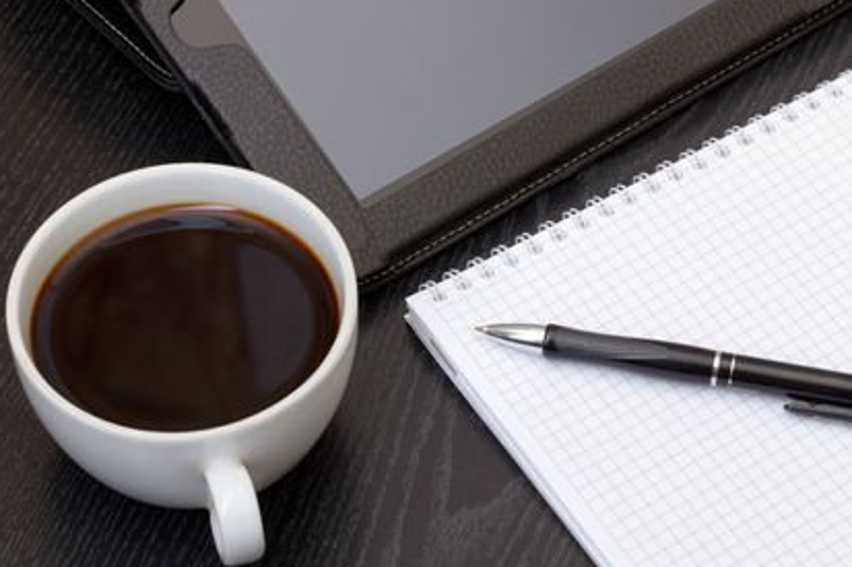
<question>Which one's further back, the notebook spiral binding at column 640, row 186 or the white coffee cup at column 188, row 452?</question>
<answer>Between the notebook spiral binding at column 640, row 186 and the white coffee cup at column 188, row 452, the more distant from the lens is the notebook spiral binding.</answer>
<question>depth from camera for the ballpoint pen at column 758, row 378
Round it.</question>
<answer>The ballpoint pen at column 758, row 378 is at a depth of 73 centimeters.</answer>
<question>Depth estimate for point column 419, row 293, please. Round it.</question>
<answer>In this image, the depth of point column 419, row 293 is roughly 75 centimeters.</answer>
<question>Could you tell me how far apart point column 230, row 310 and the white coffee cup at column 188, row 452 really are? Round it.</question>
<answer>The vector from point column 230, row 310 to the white coffee cup at column 188, row 452 has a length of 6 centimeters.</answer>
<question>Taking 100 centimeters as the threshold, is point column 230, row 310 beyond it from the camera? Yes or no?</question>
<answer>no</answer>
